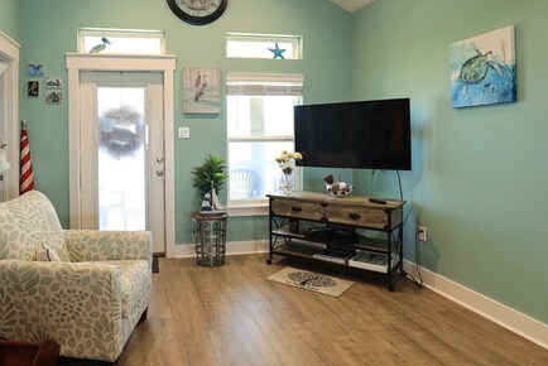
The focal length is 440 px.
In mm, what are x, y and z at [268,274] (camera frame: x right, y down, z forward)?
(-56, 818, 3971)

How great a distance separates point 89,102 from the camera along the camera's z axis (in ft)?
13.7

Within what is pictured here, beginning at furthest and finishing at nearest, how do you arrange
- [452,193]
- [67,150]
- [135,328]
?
[67,150] > [452,193] > [135,328]

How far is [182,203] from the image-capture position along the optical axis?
4.41 m

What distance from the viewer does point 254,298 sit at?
3352 millimetres

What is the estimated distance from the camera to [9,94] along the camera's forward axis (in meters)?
3.72

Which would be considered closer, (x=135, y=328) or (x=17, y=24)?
(x=135, y=328)

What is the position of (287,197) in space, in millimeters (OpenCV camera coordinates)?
(119, 135, 4143)

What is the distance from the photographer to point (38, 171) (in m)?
4.05

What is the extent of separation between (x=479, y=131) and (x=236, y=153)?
234cm

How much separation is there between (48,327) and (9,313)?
0.70 ft

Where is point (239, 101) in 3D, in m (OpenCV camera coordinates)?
(-0.37, -0.85, 4.57)

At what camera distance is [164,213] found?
440cm

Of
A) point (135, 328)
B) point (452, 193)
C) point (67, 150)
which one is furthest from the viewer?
point (67, 150)

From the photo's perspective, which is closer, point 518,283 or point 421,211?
point 518,283

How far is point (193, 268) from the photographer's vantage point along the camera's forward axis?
4.11 meters

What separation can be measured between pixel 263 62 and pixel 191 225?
1829 mm

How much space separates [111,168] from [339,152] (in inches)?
87.0

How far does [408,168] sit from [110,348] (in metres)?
2.57

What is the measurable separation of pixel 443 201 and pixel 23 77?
3797 millimetres

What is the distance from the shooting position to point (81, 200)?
4.19m

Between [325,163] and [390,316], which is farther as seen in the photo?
[325,163]

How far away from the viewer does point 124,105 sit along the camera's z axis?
4.28 m
